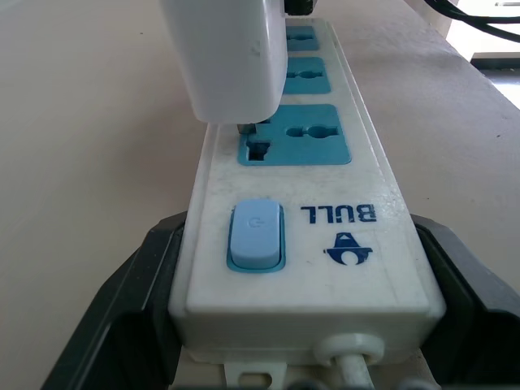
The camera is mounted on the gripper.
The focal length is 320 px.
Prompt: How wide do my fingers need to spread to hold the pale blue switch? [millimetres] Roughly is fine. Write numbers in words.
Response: eleven millimetres

